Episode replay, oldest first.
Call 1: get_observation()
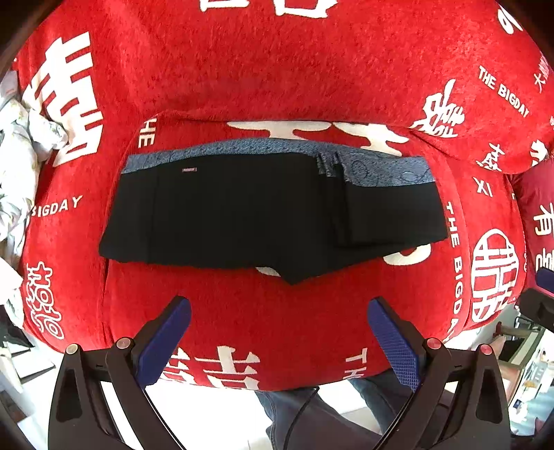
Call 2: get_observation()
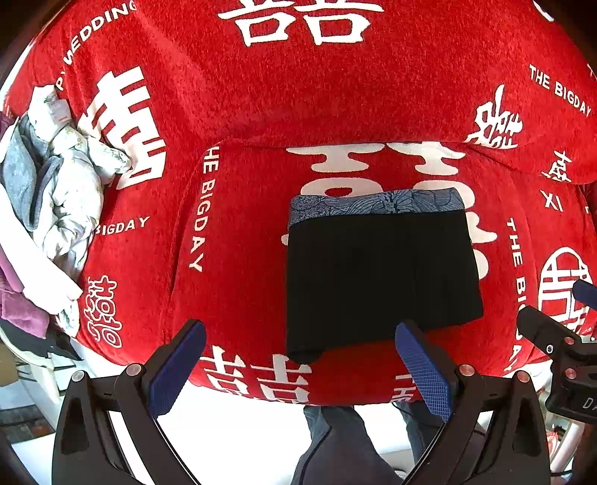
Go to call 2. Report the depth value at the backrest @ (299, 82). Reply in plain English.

307 millimeters or so.

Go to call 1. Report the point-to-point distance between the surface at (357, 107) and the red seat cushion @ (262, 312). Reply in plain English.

approx 374 millimeters

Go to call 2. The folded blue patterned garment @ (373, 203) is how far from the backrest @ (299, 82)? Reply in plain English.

Just about 236 millimeters.

